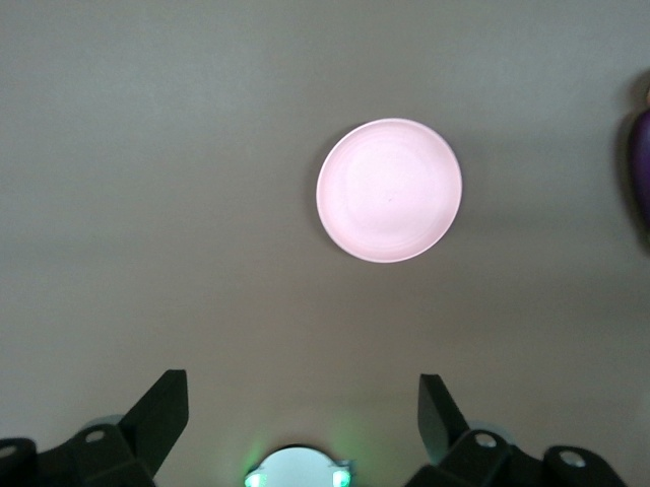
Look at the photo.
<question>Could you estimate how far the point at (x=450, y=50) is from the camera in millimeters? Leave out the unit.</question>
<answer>506</answer>
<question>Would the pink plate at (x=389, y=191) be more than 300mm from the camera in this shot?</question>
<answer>Yes</answer>
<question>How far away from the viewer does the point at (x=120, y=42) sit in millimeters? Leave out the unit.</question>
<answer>494</answer>
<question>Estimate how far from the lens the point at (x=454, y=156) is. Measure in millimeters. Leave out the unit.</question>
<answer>523</answer>
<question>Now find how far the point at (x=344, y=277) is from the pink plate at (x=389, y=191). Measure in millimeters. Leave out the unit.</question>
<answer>148</answer>
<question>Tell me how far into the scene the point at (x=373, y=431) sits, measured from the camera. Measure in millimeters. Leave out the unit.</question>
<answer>705</answer>
